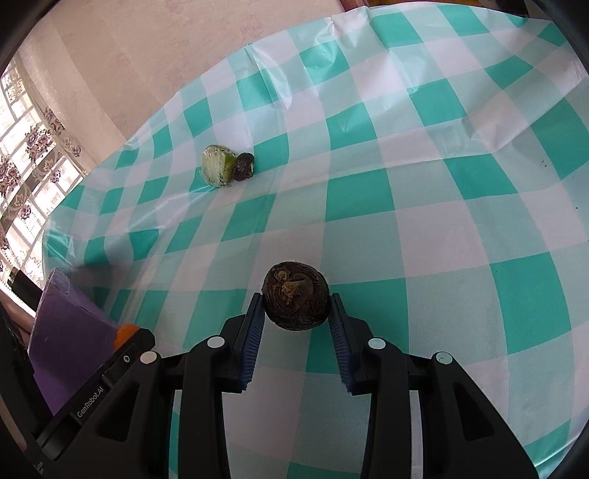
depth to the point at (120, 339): 134 millimeters
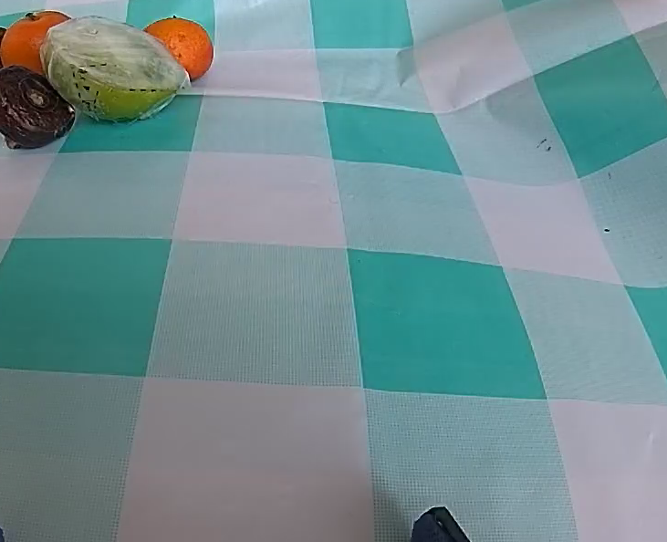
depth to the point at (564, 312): 183 millimeters
